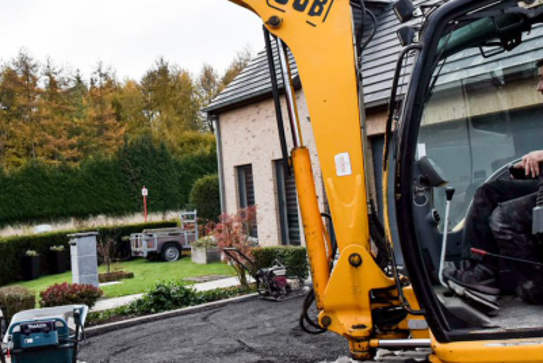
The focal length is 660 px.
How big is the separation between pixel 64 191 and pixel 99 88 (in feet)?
46.3

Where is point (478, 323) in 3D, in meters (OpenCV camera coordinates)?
(1.04, 0.71, 3.53)

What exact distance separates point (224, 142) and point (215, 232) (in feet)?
8.25

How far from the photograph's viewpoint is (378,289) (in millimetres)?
4099

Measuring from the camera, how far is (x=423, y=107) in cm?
365

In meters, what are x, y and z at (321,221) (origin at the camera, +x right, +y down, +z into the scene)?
(0.32, 0.26, 4.35)

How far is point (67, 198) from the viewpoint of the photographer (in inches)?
1111

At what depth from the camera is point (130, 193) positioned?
2999 cm

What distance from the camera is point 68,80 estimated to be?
3961 centimetres

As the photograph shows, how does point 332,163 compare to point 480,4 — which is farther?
point 332,163

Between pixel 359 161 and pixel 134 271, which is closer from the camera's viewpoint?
pixel 359 161

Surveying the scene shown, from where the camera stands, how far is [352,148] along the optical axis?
413 centimetres

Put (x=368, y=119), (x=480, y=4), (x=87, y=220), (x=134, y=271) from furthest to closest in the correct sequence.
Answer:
(x=87, y=220) → (x=134, y=271) → (x=368, y=119) → (x=480, y=4)

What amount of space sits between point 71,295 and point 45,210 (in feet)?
64.1

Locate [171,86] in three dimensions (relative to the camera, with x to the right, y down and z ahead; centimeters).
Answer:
(-662, -632, 4308)

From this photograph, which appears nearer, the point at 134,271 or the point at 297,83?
the point at 297,83

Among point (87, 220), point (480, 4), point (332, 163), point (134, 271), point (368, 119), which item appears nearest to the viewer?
point (480, 4)

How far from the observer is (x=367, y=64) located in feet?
37.9

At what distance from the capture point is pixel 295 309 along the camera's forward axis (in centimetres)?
980

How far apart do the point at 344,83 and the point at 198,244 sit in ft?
48.1

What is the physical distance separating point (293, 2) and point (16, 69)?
37.2m

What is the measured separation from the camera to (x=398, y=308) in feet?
13.7

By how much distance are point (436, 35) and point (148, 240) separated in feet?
58.1
